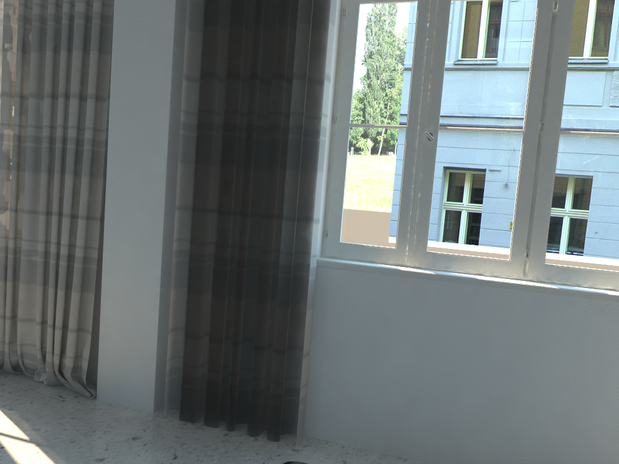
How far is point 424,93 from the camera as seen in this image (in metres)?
2.57

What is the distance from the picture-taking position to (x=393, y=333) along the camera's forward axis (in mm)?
2590

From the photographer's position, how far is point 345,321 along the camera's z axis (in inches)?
105

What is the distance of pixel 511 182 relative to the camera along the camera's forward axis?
2483 mm

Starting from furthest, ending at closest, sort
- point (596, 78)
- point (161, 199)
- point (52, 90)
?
1. point (52, 90)
2. point (161, 199)
3. point (596, 78)

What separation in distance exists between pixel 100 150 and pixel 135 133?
304mm

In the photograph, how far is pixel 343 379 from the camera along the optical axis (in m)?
2.68

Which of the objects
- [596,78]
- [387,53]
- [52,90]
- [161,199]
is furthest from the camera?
[52,90]

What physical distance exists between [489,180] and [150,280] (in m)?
1.80

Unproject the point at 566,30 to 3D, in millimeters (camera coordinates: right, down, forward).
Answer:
(1138, -922, 2371)

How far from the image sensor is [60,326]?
305 centimetres

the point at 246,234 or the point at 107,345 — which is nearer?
the point at 246,234

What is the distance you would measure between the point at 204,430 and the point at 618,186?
228cm

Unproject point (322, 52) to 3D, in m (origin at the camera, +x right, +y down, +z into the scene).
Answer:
(0.06, -0.91, 2.61)

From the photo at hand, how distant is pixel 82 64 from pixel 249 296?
1586mm

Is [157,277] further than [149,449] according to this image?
Yes

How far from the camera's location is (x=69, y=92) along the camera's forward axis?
3.03m

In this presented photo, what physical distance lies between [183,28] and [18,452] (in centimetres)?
219

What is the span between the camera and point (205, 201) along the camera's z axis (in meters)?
2.72

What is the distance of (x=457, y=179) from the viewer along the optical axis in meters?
2.56

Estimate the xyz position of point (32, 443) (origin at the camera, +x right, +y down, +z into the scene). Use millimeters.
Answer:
(-1278, 946, 2472)

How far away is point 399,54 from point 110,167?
162 cm

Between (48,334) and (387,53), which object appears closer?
(387,53)
